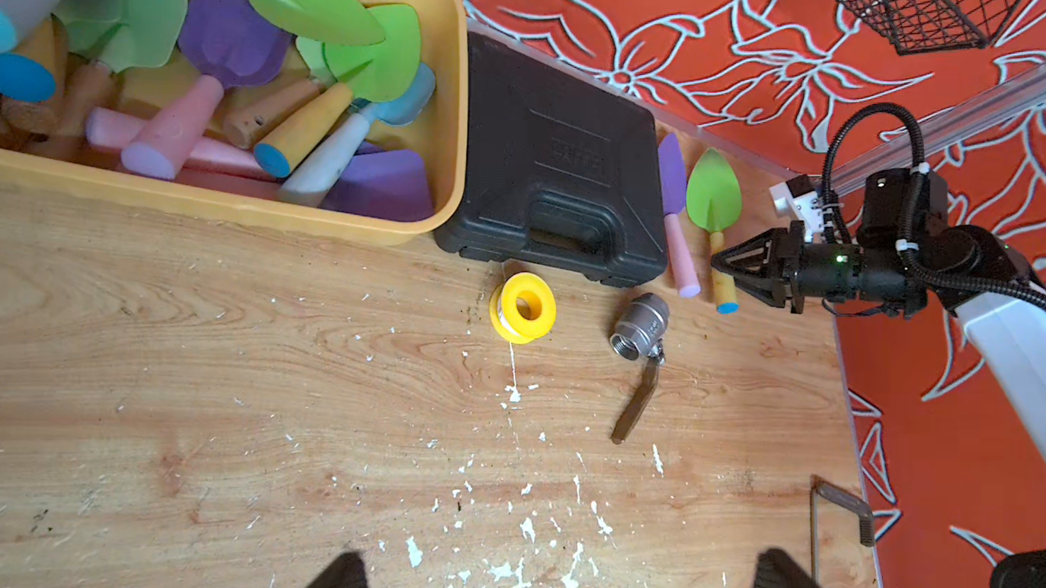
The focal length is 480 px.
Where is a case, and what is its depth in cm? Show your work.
Position in the image: (554, 135)
Endpoints: (545, 265), (581, 79)
Apparent size = √((581 - 545)² + (265 - 79)²) = 189 px
Actual size ≈ 19.1 cm
Depth = focal length × actual size / apparent size = 480 × 19.1 / 189 = 48.5 cm
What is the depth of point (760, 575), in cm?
9.2
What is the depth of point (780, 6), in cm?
53.9
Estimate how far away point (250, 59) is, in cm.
36.8
